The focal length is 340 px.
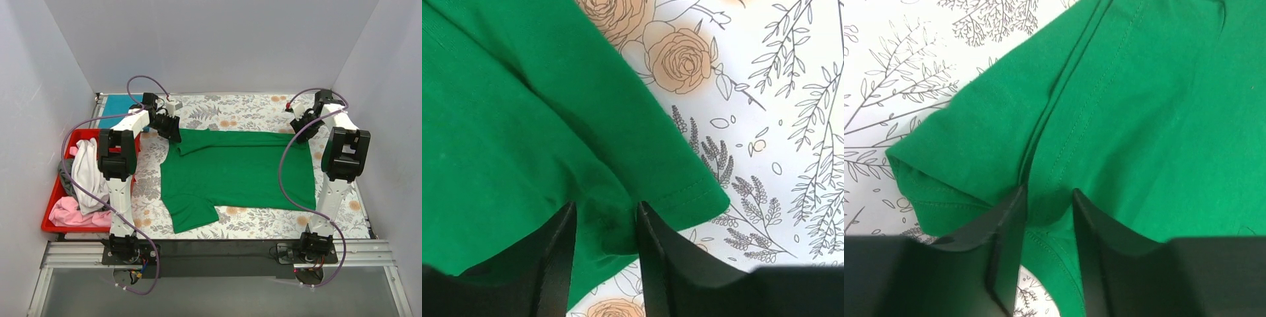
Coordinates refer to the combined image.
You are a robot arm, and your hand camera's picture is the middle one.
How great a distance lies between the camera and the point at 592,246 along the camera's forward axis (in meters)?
0.171

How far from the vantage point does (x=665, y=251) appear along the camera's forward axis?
88 mm

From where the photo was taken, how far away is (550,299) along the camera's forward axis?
0.077 metres

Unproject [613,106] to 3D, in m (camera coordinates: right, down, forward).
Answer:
(-0.009, -0.023, 0.148)

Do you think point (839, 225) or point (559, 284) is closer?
point (559, 284)

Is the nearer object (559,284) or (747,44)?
(559,284)

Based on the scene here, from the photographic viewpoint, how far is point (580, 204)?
0.162m

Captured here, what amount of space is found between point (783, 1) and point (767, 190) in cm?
8.8

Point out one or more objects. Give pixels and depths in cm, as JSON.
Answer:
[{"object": "green t-shirt", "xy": [447, 127], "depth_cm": 14.9}]

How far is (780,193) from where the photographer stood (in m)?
0.177

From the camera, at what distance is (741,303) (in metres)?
0.036

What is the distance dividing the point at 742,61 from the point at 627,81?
0.165ft

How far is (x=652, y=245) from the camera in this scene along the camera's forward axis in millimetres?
94

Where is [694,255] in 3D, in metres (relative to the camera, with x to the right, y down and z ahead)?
(0.016, 0.025, 0.086)

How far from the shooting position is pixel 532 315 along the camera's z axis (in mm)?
60

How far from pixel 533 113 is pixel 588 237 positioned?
68 mm

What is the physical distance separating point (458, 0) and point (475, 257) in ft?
0.433

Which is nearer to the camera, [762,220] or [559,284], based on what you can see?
[559,284]
